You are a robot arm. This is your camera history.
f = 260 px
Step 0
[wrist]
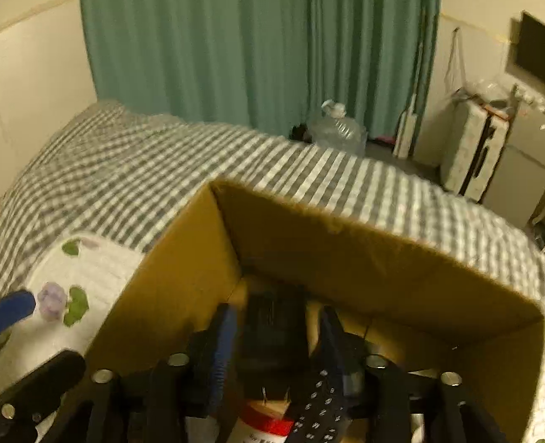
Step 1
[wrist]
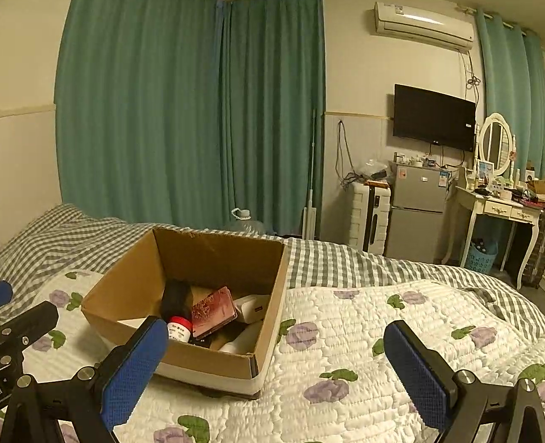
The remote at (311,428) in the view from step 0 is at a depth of 13.2 cm.
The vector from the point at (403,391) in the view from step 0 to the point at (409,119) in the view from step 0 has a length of 201.4 cm.
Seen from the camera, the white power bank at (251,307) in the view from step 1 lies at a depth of 32.0 cm.
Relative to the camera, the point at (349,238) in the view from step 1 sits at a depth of 177.3 cm.
